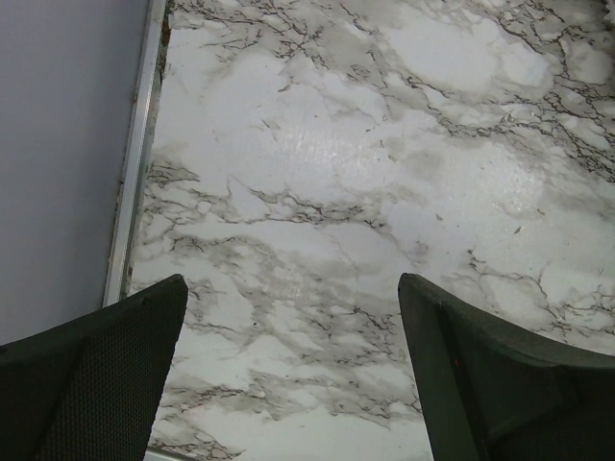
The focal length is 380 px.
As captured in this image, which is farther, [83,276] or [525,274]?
[83,276]

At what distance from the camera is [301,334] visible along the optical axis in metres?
0.29

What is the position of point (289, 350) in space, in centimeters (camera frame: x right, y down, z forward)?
(-1.7, 8.8, 29.1)

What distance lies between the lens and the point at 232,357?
0.30 metres

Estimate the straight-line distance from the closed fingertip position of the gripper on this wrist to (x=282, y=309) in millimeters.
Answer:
144

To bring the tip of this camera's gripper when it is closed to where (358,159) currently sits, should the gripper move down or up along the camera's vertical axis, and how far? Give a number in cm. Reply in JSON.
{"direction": "up", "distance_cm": 7.2}

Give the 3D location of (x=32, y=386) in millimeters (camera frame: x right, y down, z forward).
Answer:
(-49, 26, 65)

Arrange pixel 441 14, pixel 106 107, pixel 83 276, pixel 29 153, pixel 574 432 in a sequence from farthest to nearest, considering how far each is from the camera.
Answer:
1. pixel 83 276
2. pixel 106 107
3. pixel 441 14
4. pixel 29 153
5. pixel 574 432

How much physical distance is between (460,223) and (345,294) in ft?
0.32

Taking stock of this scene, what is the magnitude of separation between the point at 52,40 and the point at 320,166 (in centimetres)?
18.0

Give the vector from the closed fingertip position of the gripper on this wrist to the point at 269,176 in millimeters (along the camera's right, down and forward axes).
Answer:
(-23, -62, 126)

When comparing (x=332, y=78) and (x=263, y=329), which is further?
(x=263, y=329)

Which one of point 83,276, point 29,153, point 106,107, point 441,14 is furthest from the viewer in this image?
point 83,276

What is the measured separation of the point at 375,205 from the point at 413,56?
10.5 centimetres

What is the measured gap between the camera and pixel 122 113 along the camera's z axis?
0.30m

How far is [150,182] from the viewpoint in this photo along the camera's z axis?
28.4 centimetres

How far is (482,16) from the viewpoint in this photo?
0.25 metres

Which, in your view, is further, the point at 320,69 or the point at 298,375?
the point at 298,375

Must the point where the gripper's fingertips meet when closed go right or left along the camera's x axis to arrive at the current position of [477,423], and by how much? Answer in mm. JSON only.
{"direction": "right", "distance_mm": 44}

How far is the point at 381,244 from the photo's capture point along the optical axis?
10.79 inches

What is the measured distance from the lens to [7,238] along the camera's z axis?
0.22 m

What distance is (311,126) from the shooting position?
268mm

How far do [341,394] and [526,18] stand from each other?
296 mm

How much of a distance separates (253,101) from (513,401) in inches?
9.88

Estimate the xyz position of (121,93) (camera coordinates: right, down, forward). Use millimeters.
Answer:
(-148, -111, 292)

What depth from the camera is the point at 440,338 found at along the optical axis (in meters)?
0.11

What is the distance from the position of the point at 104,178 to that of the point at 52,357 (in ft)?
0.86
